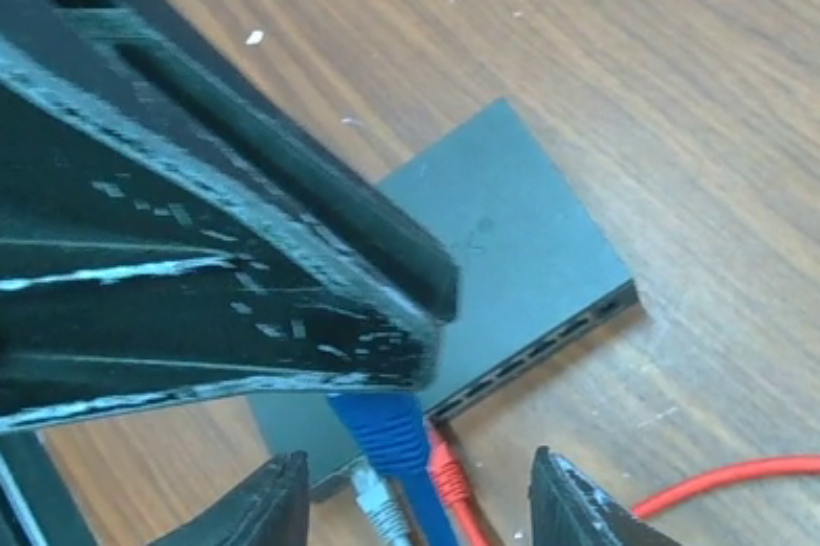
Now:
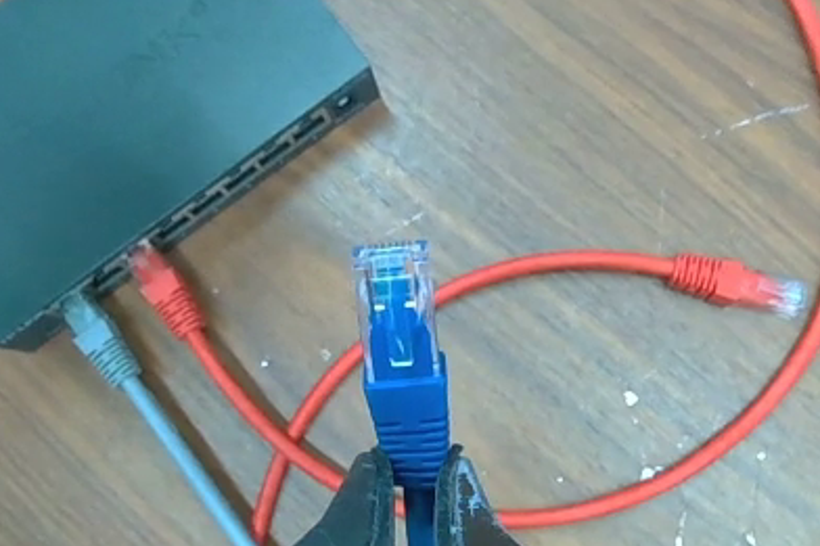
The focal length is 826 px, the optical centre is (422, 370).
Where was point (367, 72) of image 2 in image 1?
[629, 282]
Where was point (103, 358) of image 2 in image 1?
[379, 518]
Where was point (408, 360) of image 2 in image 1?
moved
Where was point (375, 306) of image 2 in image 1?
moved
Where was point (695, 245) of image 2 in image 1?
out of view
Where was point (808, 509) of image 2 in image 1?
out of view
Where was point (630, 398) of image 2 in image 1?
out of view
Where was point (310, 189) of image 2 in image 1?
[570, 380]
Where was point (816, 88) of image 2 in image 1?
out of view
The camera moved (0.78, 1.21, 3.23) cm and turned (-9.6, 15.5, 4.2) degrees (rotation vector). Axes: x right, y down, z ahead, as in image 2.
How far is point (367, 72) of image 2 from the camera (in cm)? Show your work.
Match in image 1: (629, 282)
Lens distortion: small
Without the rotation = (629, 282) rotated by (9.6, -15.5, -4.2) degrees = (392, 135)
Shift in y = 135 − 72 = 63 px
Pixels from centre = 135 − 370 = -235 px
Depth = (focal length × move down − pixels from centre × move ahead) / shift = (826 × 1.21 − (-235) × 3.23) / 63 = (999.46 − (-759.05)) / 63 = 1758.51 / 63 = 27.9 cm
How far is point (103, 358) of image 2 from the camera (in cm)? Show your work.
Match in image 1: (379, 518)
Lens distortion: small
Without the rotation = (379, 518) rotated by (9.6, -15.5, -4.2) degrees = (155, 393)
Shift in x = 155 − 103 = 52 px
Pixels from centre = 155 − 422 = -267 px
Depth = (focal length × move right − pixels from centre × move ahead) / shift = (826 × 0.78 − (-267) × 3.23) / 52 = (644.28 − (-862.41)) / 52 = 1506.69 / 52 = 29.0 cm
